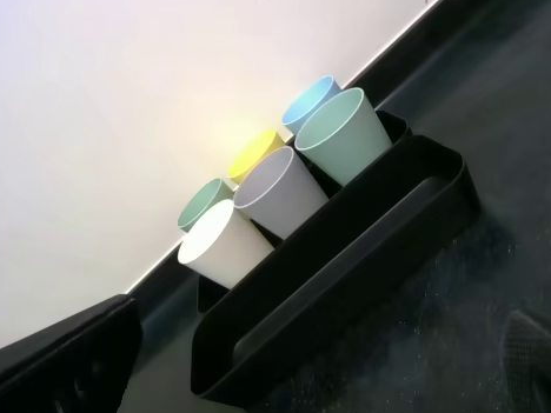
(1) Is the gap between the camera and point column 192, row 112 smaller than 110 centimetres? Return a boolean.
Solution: true
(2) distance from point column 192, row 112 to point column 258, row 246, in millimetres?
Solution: 197 millimetres
